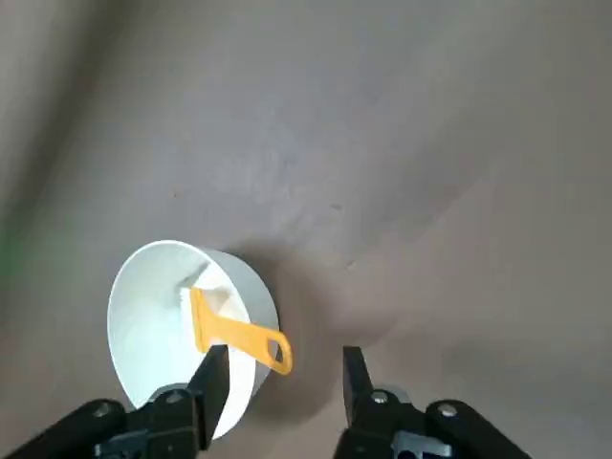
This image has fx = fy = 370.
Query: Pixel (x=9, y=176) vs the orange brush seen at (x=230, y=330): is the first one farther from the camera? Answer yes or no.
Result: yes
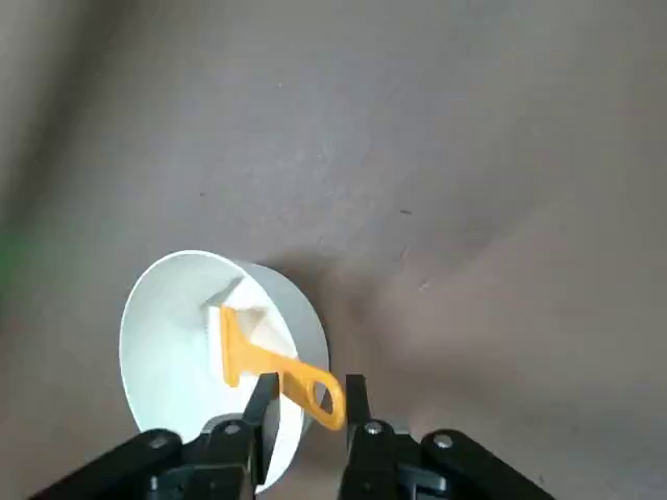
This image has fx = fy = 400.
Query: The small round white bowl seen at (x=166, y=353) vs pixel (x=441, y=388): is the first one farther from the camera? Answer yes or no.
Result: yes
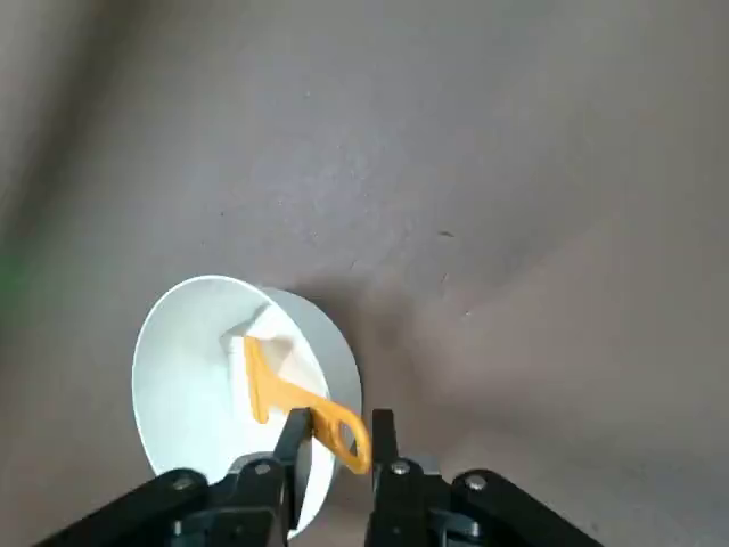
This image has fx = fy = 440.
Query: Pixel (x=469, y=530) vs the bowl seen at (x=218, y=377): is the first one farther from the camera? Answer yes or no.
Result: no
